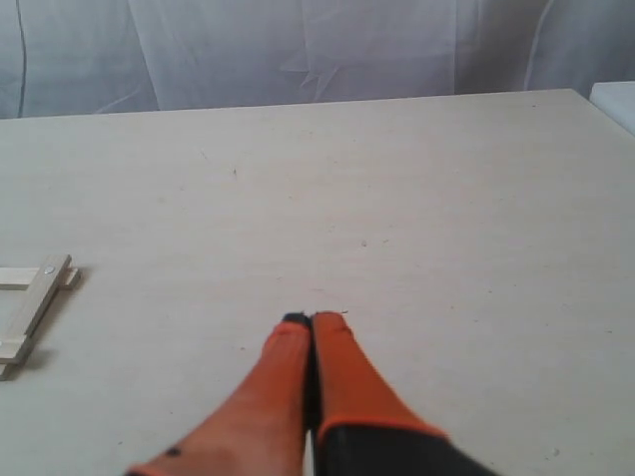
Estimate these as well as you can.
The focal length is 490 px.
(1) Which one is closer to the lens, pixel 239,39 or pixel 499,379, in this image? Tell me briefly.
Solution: Pixel 499,379 is closer.
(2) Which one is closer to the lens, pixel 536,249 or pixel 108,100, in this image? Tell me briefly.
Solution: Pixel 536,249 is closer.
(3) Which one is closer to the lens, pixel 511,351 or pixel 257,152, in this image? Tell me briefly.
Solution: Pixel 511,351 is closer.
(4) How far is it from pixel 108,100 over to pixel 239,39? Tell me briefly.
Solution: Roughly 24.6 centimetres in a straight line.
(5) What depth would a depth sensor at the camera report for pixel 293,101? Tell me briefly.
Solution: Roughly 79.4 centimetres from the viewpoint.
